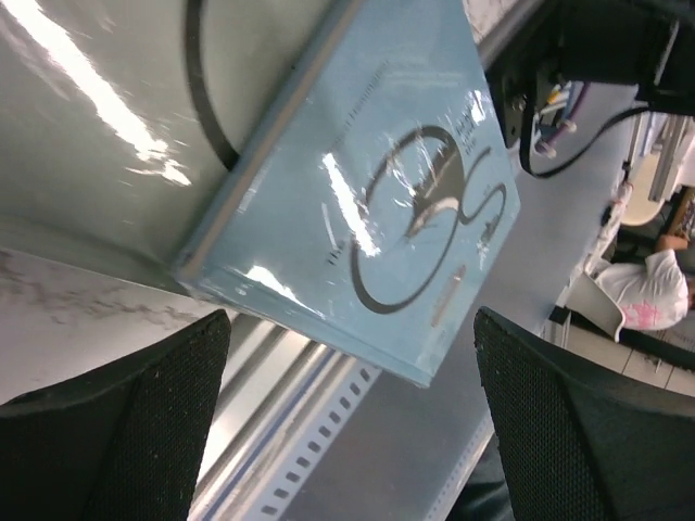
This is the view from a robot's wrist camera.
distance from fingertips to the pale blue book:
42mm
